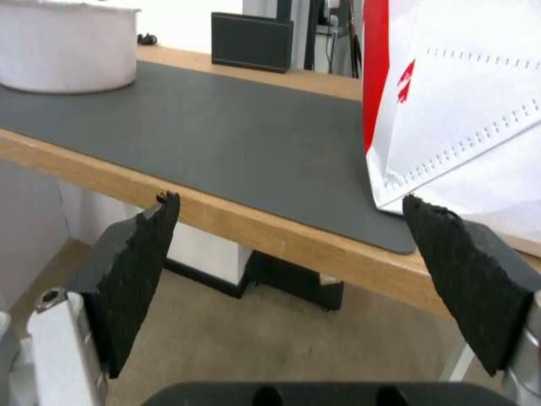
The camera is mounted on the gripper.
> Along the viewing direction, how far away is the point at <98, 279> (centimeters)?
7.7 cm
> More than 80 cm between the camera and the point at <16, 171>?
yes
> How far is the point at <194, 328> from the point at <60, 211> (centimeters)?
86.6 cm
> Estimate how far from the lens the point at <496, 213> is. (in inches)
8.0 in
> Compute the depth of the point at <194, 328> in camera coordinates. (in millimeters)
1196 mm
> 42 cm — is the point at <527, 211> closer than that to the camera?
yes
